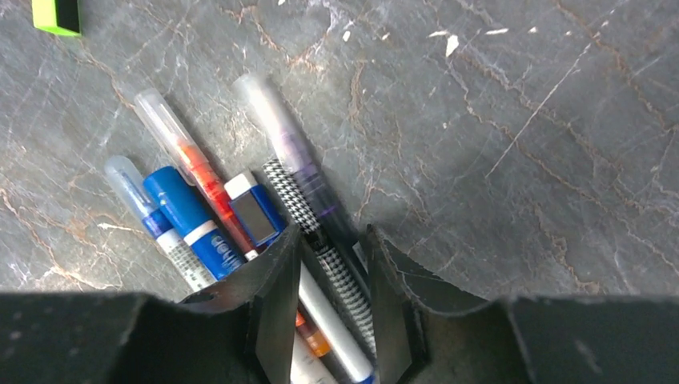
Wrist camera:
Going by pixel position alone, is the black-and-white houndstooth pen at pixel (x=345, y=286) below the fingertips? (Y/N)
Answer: Y.
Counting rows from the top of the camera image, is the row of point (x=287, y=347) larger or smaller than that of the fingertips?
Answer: Larger.
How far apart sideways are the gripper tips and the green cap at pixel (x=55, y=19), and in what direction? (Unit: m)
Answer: 0.119 m to the left.
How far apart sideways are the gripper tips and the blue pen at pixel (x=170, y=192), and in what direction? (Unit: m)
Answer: 0.072 m to the left.
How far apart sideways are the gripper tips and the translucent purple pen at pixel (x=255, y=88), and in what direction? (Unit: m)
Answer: 0.034 m to the left.
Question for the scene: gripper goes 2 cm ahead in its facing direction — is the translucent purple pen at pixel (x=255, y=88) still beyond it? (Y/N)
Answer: Y.
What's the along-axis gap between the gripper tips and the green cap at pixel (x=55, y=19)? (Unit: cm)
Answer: 6.9 cm.
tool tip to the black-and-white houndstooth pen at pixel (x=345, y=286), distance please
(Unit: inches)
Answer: 1.0 in.
